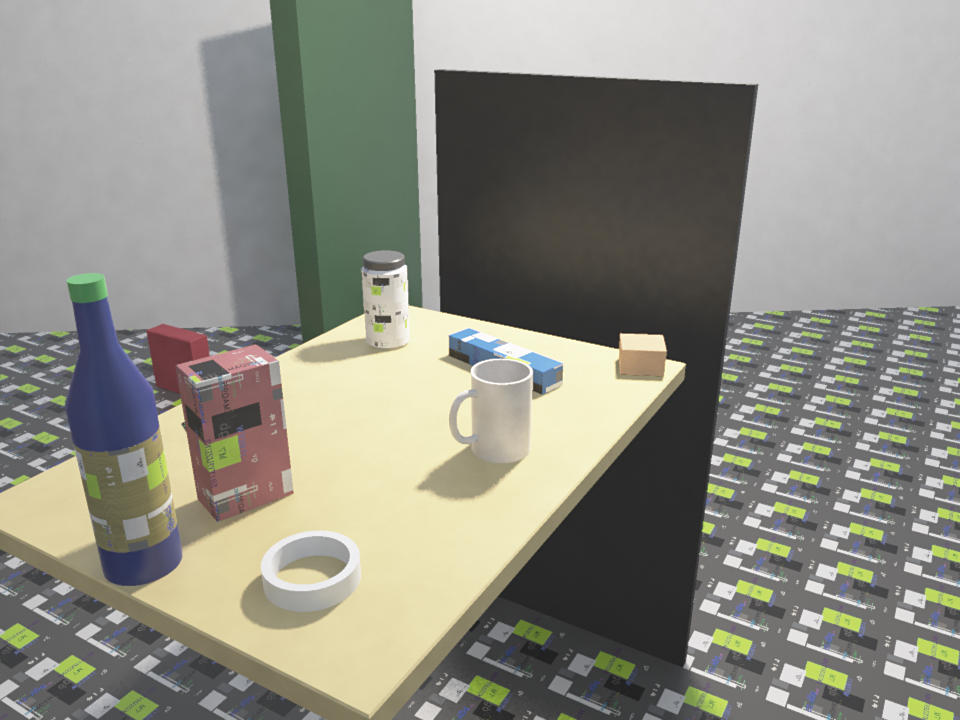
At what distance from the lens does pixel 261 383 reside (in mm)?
884

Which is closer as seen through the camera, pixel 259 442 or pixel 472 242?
pixel 259 442

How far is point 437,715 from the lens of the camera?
5.343 feet

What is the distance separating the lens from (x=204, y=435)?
861 millimetres

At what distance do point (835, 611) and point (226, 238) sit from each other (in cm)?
260.7

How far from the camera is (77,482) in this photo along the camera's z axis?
980 mm

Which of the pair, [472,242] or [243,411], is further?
[472,242]

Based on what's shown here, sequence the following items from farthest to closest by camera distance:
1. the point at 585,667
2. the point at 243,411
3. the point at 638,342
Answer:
1. the point at 585,667
2. the point at 638,342
3. the point at 243,411

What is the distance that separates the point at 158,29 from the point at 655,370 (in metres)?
2.634

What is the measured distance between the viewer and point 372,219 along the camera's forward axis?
308.7cm

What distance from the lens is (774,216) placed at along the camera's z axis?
3.516m

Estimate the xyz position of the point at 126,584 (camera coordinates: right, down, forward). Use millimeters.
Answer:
(-343, 218, 806)

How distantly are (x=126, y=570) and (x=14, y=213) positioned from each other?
3.016 metres

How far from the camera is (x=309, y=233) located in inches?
112.03

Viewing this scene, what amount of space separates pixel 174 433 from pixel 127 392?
14.20 inches

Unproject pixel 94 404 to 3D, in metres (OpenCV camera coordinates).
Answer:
(-0.340, 0.039, 0.732)

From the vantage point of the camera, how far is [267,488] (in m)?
0.931
